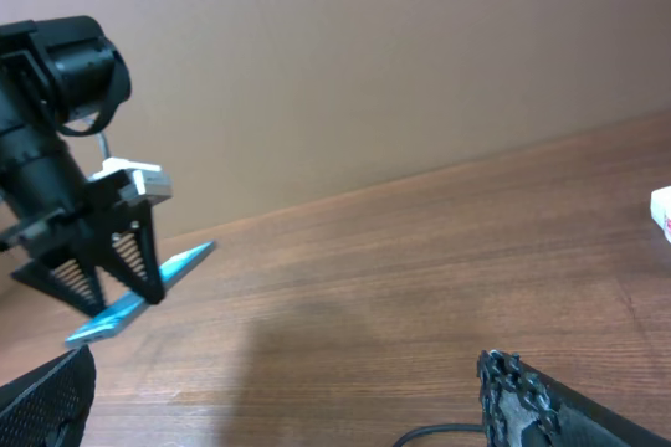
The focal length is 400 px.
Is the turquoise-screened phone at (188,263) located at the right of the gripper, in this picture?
no

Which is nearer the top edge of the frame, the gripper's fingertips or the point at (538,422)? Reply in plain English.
The gripper's fingertips are nearer the top of the frame than the point at (538,422).

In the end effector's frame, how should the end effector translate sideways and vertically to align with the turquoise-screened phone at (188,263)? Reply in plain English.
Shift 9.5cm to the left and 11.8cm down.

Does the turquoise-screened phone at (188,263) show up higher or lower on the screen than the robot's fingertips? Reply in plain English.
The turquoise-screened phone at (188,263) is higher in the image.

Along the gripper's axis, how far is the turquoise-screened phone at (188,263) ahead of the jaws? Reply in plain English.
25.0cm more.

